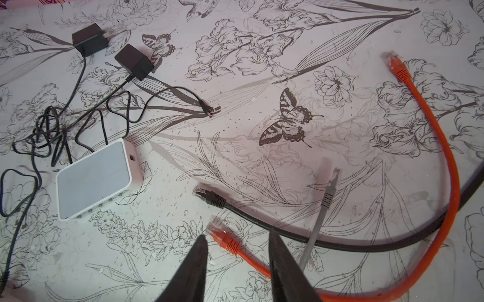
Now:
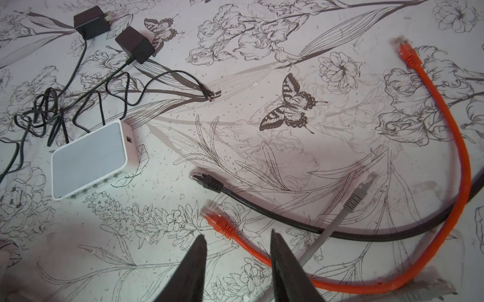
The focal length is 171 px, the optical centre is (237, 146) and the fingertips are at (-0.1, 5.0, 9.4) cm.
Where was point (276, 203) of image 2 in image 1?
[277, 217]
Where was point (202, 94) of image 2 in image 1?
[202, 110]
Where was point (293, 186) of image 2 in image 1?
[293, 200]
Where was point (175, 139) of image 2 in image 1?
[177, 155]
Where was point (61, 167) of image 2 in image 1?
[66, 187]
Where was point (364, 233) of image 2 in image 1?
[362, 244]
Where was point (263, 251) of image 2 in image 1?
[266, 265]
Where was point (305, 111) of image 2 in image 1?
[302, 126]
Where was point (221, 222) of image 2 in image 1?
[226, 238]
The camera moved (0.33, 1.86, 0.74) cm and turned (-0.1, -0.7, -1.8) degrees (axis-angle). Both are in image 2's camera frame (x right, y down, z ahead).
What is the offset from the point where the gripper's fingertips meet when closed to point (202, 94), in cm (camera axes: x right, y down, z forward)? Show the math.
In image 1: (202, 110)
Lens distortion: small, but non-square pixels can throw off triangulation
Depth by eye ≈ 25.3 cm
Right of the camera ≈ -5.1 cm
Down from the camera ≈ -7.3 cm
Offset = (right, down, depth) − fingertips = (-5.1, -7.3, 25.3) − (-0.1, 5.0, 9.4) = (-5.0, -12.3, 15.9) cm
Would closing now pinch that exact spot? no
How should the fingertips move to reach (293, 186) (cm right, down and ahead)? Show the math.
In image 1: (293, 200)
Lens distortion: small, but non-square pixels can throw off triangulation
Depth by eye ≈ 19.5 cm
Right of the camera ≈ 6.4 cm
Down from the camera ≈ 4.3 cm
Offset = (right, down, depth) − fingertips = (6.4, 4.3, 19.5) − (-0.1, 5.0, 9.4) = (6.5, -0.7, 10.1) cm
Would closing now pinch that exact spot? no
